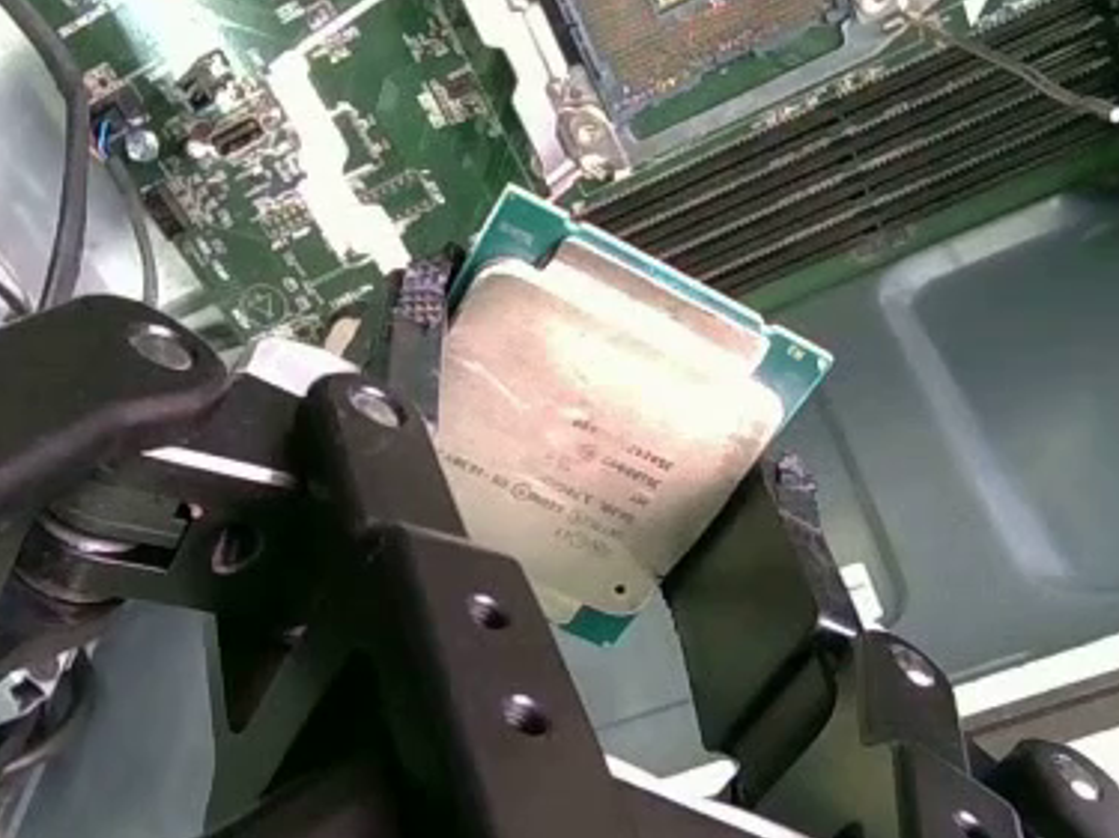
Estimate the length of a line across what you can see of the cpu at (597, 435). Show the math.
Physical span ≈ 4.2 cm
Endpoints: (443, 351), (723, 504)
Apparent span = sqrt((723 - 443)^2 + (504 - 351)^2) = 319 px
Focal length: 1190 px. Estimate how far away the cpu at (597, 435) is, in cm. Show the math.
Depth = focal length * physical span / apparent span = 1190 * 4.2 / 319 = 15.7 cm
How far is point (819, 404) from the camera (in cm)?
27.8
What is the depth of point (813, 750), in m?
0.117
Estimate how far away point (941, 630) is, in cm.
21.0
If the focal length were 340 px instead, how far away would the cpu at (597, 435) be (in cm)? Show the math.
Depth = focal length * physical span / apparent span = 340 * 4.2 / 319 = 4.5 cm
